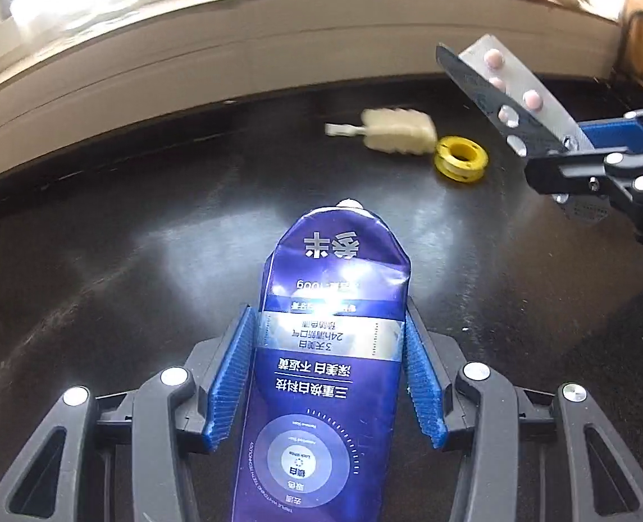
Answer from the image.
Question: Compared to the flattened blue toothpaste tube at column 328, row 364, how much farther from the lens is the surface at column 415, row 285? [cm] Round it.
Answer: 18 centimeters.

Question: Compared to the surface at column 364, row 355, how much farther from the lens is the surface at column 412, row 195? [cm] Round it.
Answer: 24 centimeters.

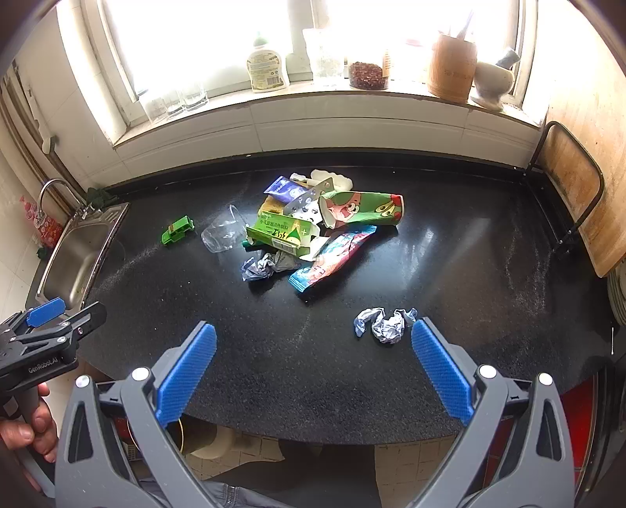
Question: Compared to the soap bottle at column 267, row 65, how much farther from the lens is the surface at column 171, row 142? [cm] Round it.
Answer: 12 centimeters.

